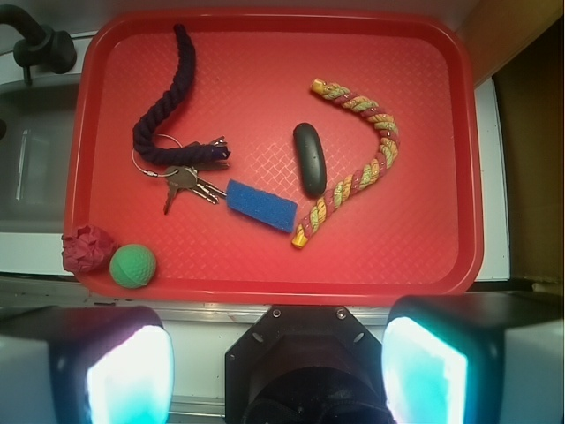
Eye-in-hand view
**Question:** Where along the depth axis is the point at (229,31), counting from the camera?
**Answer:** Depth: 31.2 cm.

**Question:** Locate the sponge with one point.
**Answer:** (261,204)

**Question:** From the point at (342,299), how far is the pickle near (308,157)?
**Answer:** roughly 13.8 cm

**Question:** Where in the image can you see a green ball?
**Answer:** (133,266)

